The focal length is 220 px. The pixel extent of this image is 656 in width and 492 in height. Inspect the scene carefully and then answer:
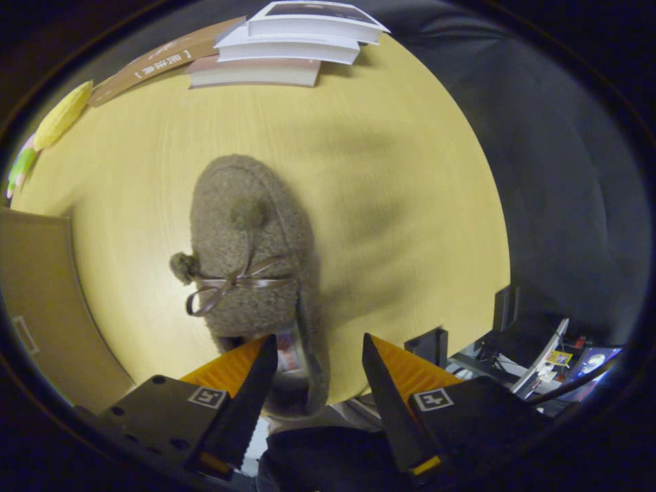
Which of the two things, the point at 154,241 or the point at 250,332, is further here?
the point at 154,241

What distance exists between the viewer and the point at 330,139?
21.3 centimetres

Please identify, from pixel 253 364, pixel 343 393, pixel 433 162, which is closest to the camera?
pixel 253 364

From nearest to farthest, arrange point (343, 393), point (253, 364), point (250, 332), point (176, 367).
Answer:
point (253, 364) < point (250, 332) < point (176, 367) < point (343, 393)

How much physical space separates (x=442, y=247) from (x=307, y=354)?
7.95 inches

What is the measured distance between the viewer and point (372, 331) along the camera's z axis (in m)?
0.221

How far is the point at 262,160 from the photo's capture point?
0.645 ft

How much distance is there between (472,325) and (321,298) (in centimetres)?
23.9

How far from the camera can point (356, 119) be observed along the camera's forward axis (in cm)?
22.1

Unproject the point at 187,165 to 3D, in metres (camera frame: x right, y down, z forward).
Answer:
(-0.140, -0.094, 0.178)

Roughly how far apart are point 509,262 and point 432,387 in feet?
1.107

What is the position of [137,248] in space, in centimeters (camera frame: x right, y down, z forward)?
(-19.2, 0.0, 16.4)

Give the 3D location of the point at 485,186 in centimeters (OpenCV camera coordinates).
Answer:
(23.9, -10.7, 27.0)

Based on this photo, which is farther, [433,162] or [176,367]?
[433,162]

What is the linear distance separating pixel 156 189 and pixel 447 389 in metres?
0.280

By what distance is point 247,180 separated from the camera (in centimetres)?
13.9

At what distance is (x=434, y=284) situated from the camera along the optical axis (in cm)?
24.1

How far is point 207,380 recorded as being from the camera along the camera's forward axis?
77mm

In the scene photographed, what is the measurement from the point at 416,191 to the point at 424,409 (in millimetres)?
239

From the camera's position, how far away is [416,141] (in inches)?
9.42

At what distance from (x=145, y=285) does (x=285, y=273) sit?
0.528 ft

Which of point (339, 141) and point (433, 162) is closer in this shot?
point (339, 141)

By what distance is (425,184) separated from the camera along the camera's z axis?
0.785ft
